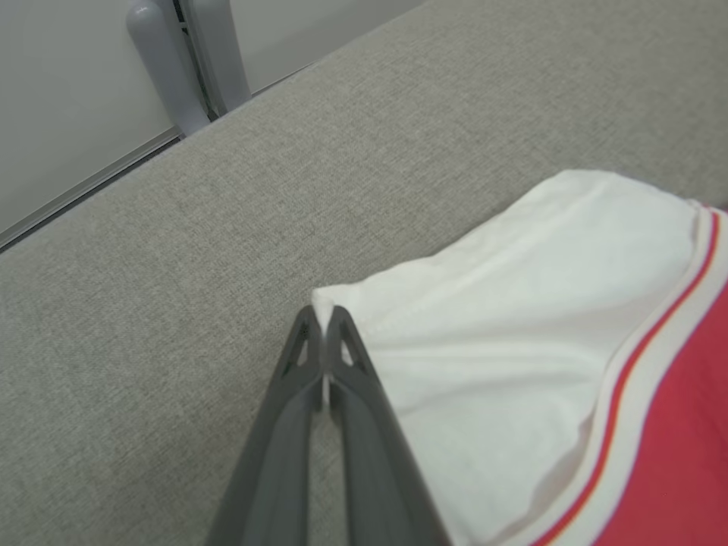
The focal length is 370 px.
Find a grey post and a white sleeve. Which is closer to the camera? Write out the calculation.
Grey post: at (167, 68), depth ≈ 42.0 cm
White sleeve: at (516, 304), depth ≈ 14.1 cm
Depths: 14.1 < 42.0
Answer: white sleeve
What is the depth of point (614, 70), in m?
0.206
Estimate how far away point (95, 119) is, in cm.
42.1
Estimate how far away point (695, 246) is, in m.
0.149
